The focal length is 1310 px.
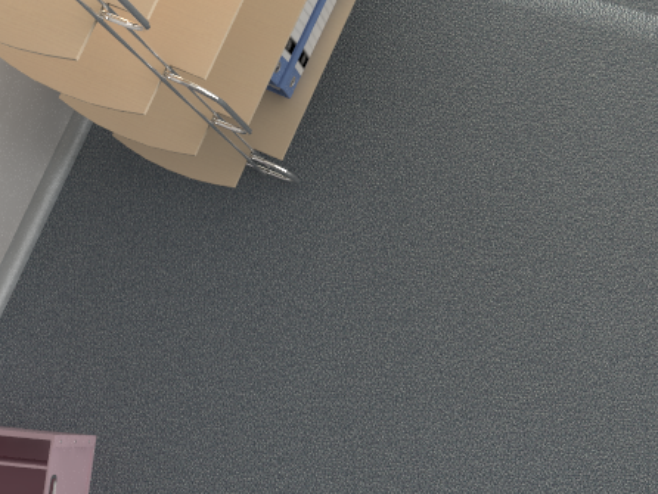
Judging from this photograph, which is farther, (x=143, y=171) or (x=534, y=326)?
(x=143, y=171)

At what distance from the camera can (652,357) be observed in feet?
7.05

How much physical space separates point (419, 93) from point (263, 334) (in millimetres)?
496

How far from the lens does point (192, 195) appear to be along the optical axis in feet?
7.60

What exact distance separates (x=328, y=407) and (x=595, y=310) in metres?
0.47

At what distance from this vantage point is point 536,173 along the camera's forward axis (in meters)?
2.22

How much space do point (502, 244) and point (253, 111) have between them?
54 centimetres

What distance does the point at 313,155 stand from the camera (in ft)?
7.52

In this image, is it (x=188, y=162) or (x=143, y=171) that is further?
(x=143, y=171)

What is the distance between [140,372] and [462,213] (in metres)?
0.62

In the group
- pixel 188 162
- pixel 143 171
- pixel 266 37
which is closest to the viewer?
pixel 266 37

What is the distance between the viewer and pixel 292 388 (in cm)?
224

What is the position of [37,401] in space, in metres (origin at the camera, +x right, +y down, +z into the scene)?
(-0.50, 0.26, 2.31)

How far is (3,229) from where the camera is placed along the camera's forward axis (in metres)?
2.28

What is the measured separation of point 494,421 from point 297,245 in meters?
0.45

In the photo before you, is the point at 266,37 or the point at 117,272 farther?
the point at 117,272

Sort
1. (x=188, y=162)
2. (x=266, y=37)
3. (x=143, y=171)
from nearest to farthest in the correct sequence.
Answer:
(x=266, y=37) → (x=188, y=162) → (x=143, y=171)

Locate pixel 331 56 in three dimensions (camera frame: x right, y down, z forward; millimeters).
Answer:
(4, -339, 2313)

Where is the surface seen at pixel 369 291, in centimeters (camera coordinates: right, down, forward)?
(7, 7, 224)

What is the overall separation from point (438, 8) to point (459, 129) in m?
0.23

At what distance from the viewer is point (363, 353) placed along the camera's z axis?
2.23 m

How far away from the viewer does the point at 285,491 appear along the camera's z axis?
2.22 m

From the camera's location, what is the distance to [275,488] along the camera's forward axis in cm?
222
